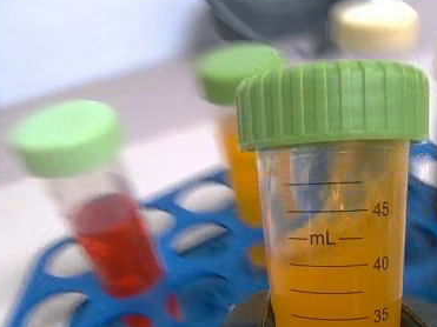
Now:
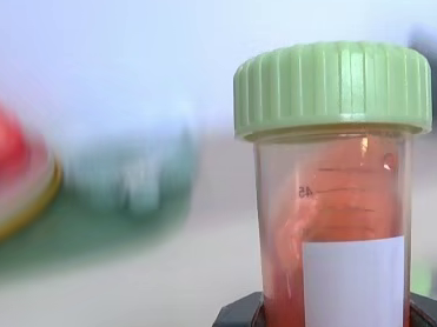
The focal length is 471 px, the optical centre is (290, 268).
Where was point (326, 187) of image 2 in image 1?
moved
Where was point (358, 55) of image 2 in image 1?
moved
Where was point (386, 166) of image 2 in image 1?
moved
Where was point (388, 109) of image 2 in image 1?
moved
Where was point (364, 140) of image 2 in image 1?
moved
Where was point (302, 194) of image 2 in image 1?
moved
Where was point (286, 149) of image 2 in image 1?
moved
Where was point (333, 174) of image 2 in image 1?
moved
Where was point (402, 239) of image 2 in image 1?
moved
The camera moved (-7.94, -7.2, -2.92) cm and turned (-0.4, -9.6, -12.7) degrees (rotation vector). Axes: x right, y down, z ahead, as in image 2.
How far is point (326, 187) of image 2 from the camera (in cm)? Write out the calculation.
Match in image 1: it moved, so can't triangulate
Estimated depth ≈ 7.4 cm
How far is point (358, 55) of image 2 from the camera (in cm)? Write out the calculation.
Match in image 1: it moved, so can't triangulate
Estimated depth ≈ 6.8 cm
